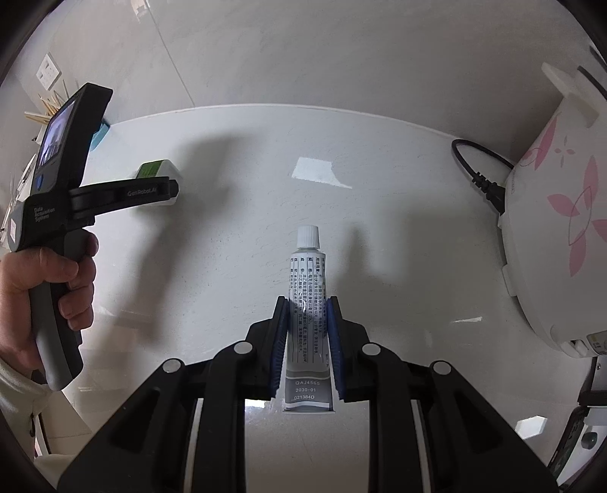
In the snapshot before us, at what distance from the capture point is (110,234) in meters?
0.238

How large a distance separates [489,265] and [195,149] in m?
0.375

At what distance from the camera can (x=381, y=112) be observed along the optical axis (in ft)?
0.829

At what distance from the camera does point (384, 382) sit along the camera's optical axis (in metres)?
0.058

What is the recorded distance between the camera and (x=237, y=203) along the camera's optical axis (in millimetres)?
229

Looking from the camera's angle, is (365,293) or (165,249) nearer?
(365,293)

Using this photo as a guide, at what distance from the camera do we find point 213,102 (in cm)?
29.8

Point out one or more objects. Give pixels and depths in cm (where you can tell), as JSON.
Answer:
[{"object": "tube", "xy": [309, 315], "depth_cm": 11.6}, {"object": "rice cooker", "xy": [562, 228]}]

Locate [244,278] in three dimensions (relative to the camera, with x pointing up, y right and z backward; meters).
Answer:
(-0.027, -0.057, -0.200)

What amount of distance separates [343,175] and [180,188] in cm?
19.2

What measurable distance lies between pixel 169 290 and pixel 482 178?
0.337 metres

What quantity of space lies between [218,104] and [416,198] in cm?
31.9

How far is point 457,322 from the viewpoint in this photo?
0.168 meters

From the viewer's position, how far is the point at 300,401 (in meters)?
0.096

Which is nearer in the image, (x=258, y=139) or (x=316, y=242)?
(x=316, y=242)

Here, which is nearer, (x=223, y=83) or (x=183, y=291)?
(x=183, y=291)

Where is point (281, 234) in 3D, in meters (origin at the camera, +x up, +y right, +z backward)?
(0.012, -0.025, -0.212)

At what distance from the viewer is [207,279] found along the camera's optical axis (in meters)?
0.203
